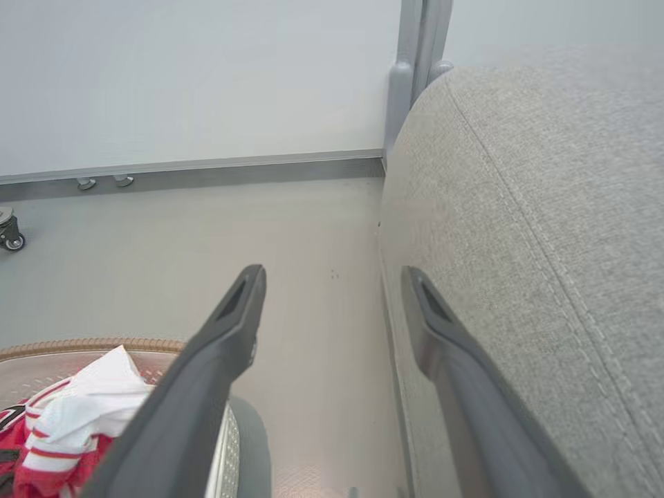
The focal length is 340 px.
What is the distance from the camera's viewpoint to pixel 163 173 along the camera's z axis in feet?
2.46

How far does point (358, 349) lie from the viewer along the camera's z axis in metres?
0.46

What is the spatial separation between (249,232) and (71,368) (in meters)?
0.34

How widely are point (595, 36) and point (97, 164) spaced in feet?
2.95

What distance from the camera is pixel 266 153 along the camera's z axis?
2.134ft

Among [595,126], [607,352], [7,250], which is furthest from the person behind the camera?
[7,250]

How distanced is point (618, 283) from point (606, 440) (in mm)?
61

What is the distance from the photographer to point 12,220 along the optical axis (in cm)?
57.8

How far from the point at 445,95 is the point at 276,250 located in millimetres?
379

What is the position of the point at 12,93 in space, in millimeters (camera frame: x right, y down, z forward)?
(-533, -261, 525)

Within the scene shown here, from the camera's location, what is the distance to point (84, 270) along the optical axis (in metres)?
0.57

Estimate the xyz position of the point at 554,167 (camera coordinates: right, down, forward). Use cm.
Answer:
(12.2, -4.5, 18.7)

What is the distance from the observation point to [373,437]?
0.39 m

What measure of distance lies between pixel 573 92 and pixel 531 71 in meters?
0.04

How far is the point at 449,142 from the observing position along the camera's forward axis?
0.25m

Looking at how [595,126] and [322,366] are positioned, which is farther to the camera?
[322,366]

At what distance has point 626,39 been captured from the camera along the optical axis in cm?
53.0

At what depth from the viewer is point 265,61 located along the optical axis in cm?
52.8

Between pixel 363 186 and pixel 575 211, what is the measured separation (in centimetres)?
54.0

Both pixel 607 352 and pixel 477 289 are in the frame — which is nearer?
pixel 607 352

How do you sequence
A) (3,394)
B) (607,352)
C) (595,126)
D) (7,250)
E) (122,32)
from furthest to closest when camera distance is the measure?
(7,250)
(122,32)
(3,394)
(595,126)
(607,352)

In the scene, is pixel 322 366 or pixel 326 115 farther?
pixel 326 115

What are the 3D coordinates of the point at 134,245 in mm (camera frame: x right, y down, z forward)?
(-361, -7, 605)
